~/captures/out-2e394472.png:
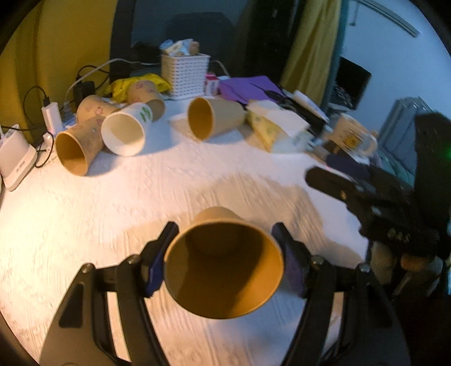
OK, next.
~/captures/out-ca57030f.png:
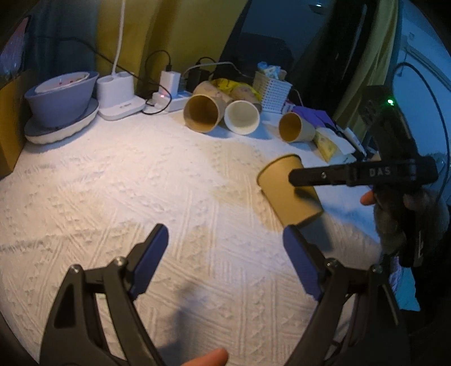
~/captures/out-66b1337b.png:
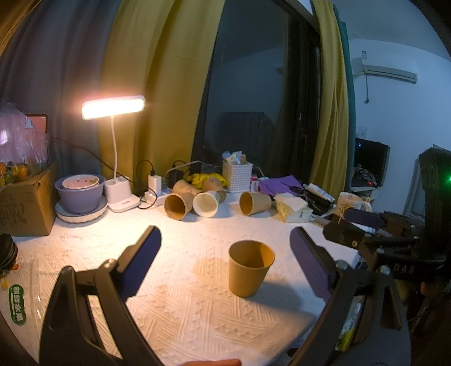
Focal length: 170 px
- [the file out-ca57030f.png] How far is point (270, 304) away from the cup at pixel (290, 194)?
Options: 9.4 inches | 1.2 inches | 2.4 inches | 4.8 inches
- 4.8 inches
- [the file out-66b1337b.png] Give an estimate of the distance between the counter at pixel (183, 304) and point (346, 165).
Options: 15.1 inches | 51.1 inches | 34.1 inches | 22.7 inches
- 51.1 inches
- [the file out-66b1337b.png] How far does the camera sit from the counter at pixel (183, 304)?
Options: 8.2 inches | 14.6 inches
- 8.2 inches
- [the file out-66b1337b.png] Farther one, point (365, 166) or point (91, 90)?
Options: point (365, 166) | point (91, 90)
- point (365, 166)
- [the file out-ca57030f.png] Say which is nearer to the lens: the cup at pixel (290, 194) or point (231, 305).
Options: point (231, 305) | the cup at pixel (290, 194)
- point (231, 305)
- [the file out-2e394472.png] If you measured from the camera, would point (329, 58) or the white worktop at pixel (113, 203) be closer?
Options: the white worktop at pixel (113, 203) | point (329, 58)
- the white worktop at pixel (113, 203)
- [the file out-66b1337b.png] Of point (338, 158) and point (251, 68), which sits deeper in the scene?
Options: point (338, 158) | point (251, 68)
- point (338, 158)
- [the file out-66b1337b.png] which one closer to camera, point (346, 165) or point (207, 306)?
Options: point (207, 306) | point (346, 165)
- point (207, 306)
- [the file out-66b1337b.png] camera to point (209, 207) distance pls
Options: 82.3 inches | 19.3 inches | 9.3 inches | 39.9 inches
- 19.3 inches
